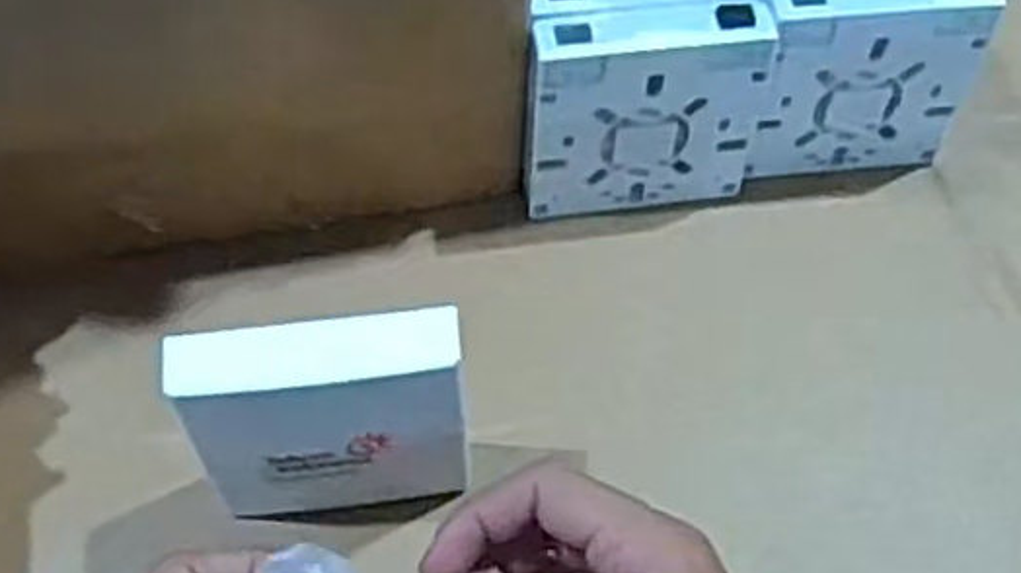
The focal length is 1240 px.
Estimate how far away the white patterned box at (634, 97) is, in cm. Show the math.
Opposite edges: (528, 103), (763, 103)
Real size: about 8.8 cm
Apparent size = 763 - 528 = 235 px
Distance = focal length * real size / apparent size = 1240 * 8.8 / 235 = 46.4 cm
